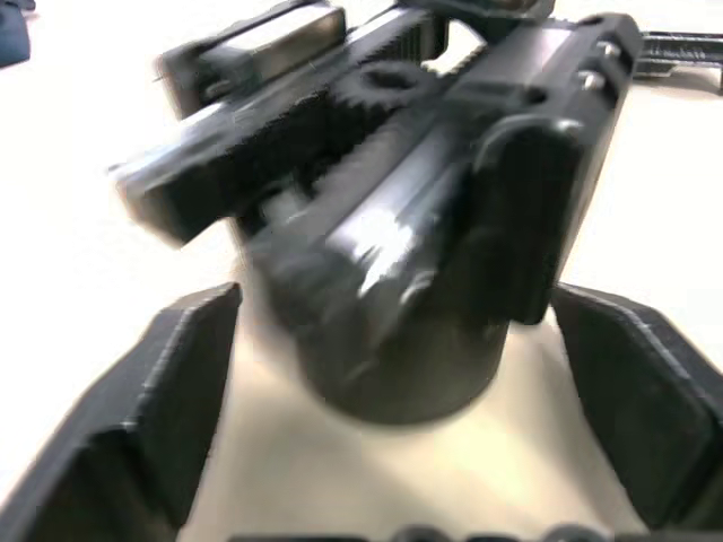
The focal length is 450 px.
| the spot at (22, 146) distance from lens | 20.3 cm |
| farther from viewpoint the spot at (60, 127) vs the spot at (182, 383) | the spot at (60, 127) |
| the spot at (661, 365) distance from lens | 6.4 cm |
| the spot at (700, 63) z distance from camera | 19.3 cm |
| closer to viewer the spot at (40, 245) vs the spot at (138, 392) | the spot at (138, 392) |
